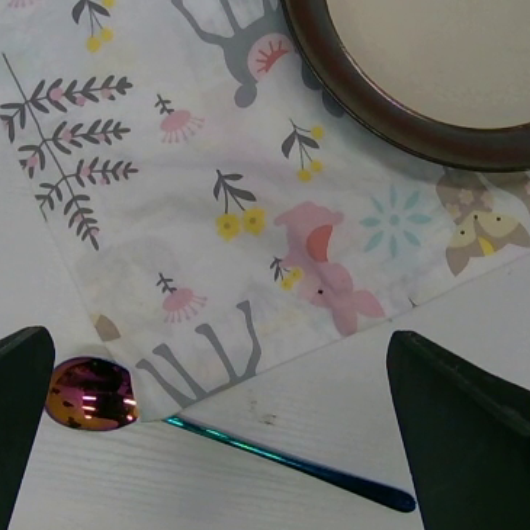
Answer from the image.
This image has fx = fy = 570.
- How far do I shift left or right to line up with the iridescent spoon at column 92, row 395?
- 7.0 centimeters to the left
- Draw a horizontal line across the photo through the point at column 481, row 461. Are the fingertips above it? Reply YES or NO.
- YES
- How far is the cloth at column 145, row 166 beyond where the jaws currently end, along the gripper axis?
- 16.1 centimeters
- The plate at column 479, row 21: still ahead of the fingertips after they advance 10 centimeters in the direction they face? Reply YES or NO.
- YES
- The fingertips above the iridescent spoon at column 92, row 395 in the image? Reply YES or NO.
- YES
